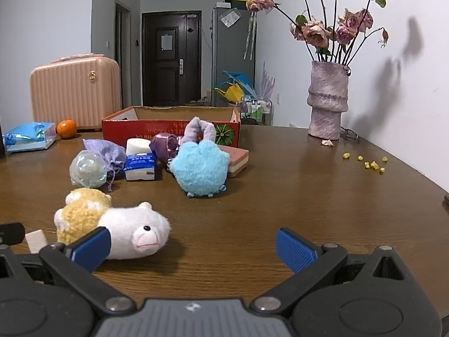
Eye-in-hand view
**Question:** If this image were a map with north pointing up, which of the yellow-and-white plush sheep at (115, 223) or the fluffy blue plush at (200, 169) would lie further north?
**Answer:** the fluffy blue plush

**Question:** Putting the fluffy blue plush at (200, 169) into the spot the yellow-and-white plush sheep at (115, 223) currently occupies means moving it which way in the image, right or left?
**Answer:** left

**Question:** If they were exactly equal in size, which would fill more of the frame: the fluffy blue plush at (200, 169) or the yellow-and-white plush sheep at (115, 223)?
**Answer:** the yellow-and-white plush sheep

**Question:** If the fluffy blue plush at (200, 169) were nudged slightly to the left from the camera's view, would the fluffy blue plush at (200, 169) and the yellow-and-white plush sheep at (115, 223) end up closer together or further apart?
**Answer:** closer together

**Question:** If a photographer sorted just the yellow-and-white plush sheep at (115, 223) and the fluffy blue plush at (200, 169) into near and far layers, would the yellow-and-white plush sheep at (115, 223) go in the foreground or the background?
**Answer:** the foreground

